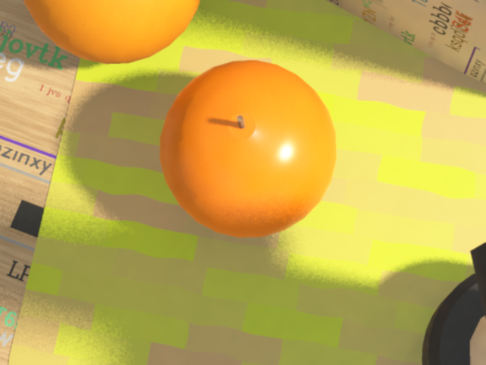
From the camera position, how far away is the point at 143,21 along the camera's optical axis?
427 mm

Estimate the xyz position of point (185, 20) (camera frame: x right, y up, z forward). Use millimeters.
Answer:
(-25, 70, 445)

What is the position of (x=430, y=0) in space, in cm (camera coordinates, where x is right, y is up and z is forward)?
(7.7, 7.4, 41.8)

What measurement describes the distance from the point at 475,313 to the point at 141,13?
0.18 meters

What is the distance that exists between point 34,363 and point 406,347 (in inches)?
6.43

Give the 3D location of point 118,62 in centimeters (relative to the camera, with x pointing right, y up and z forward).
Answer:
(-5.5, 5.3, 45.4)

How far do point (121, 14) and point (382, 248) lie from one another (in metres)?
0.15

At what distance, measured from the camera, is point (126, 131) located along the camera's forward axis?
1.558 ft

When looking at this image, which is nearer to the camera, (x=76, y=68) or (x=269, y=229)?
(x=269, y=229)

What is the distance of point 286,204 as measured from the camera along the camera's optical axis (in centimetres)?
40.8

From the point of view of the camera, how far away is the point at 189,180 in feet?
1.34

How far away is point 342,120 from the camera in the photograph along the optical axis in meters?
0.47

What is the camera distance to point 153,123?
0.47 metres

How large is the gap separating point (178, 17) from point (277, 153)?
0.08 m

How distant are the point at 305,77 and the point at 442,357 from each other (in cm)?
14.5

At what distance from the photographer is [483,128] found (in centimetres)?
46.2

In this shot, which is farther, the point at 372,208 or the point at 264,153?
the point at 372,208

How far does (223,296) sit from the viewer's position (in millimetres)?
454

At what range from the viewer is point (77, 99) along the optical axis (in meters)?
0.48

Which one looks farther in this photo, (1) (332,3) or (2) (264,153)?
(1) (332,3)
